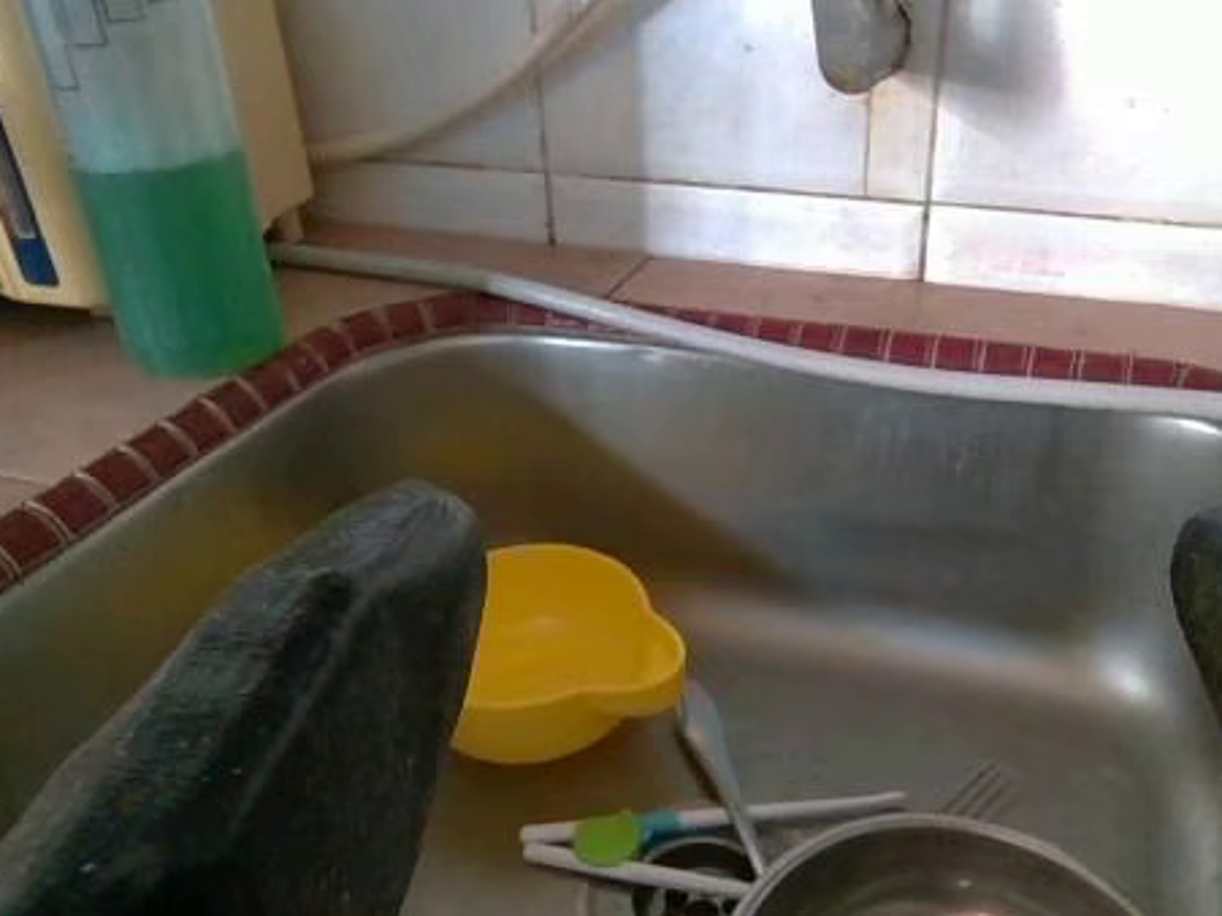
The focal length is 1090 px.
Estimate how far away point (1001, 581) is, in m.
0.471
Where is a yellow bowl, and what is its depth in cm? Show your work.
Pixel: (573, 654)
Edge pixels: (558, 758), (598, 553)
Size in the image = √((598 − 558)² + (758 − 553)²) = 209 px
Actual size ≈ 9.1 cm
Distance = focal length × actual size / size in the image = 1090 × 9.1 / 209 = 47.5 cm
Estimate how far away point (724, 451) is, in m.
0.482
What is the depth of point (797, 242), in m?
0.523
